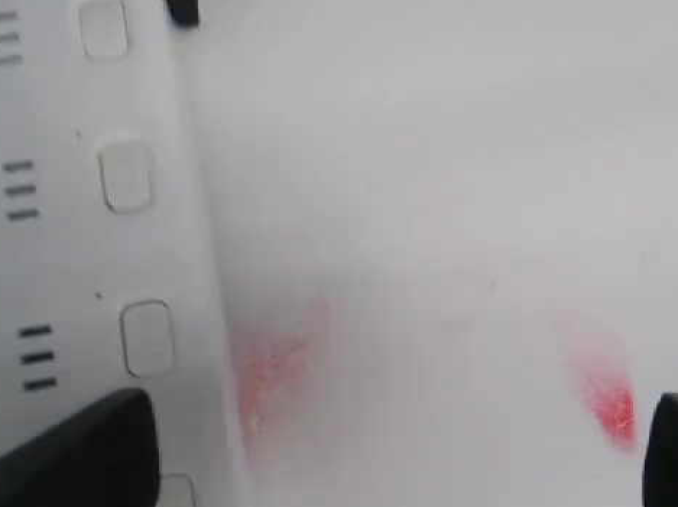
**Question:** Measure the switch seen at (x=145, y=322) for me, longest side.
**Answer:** 1.8 cm

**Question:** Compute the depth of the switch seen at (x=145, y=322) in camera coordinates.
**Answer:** 17.6 cm

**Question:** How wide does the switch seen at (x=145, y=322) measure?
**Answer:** 1.2 cm

